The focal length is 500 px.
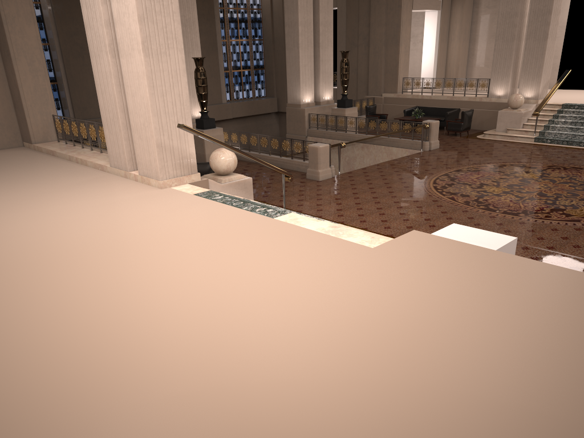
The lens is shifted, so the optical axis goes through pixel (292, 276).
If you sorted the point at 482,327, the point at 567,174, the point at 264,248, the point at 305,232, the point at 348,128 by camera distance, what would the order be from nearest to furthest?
the point at 482,327
the point at 264,248
the point at 305,232
the point at 567,174
the point at 348,128

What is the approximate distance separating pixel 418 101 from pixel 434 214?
476 inches

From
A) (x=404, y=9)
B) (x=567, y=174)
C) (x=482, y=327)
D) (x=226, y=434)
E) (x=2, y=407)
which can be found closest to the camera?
(x=226, y=434)

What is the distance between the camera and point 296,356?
3.46m

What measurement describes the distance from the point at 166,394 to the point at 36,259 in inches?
120

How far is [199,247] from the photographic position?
5.46 m

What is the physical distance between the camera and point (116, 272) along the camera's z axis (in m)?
4.91

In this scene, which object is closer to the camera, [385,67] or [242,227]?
[242,227]

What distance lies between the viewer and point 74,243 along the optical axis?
5.72m

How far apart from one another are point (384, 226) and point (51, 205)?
534cm

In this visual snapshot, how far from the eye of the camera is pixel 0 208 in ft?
23.6

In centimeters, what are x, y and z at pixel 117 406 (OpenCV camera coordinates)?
(-106, 78, 304)

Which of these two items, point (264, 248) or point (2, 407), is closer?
point (2, 407)

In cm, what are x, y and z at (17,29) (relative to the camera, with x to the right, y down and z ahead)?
(-593, -533, 1085)

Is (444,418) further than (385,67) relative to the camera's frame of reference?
No

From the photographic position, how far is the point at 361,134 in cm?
1664

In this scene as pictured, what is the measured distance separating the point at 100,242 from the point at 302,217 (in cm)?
242

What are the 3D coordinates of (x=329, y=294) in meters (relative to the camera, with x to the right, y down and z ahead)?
(0.32, 0.15, 4.32)

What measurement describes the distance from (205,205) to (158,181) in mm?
1386

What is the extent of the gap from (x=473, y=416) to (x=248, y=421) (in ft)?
4.21

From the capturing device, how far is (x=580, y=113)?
15832mm

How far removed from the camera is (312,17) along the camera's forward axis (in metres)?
17.3

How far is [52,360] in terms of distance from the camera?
3.52m
